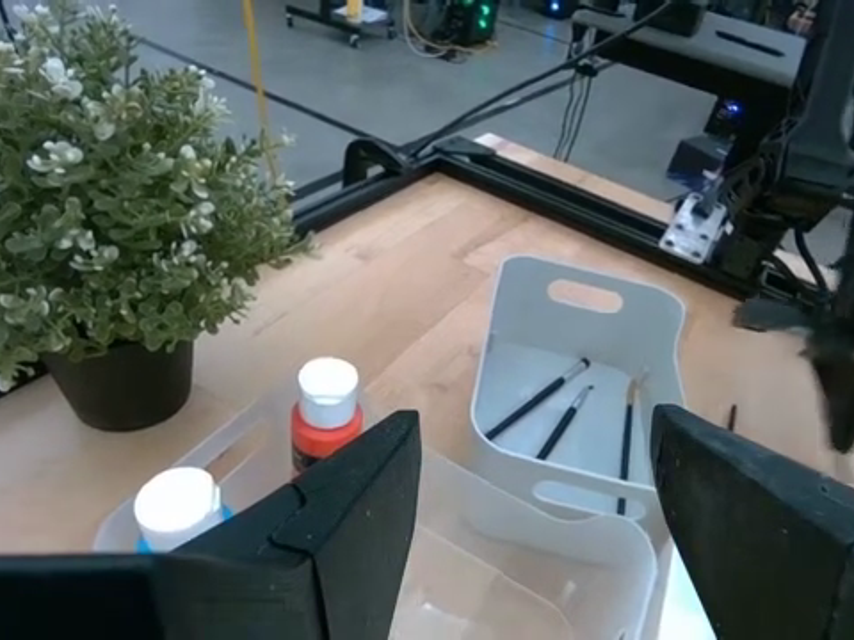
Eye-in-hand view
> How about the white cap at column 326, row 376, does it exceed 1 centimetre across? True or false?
true
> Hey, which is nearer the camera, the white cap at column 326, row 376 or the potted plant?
the potted plant
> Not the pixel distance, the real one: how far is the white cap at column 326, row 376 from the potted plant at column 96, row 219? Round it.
about 11 centimetres
